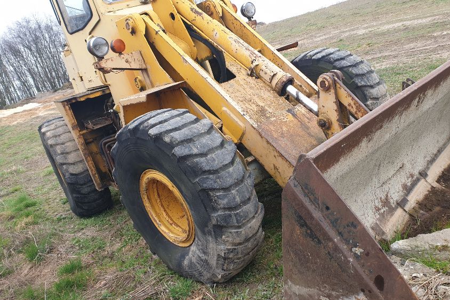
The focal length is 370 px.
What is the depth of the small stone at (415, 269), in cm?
245.1
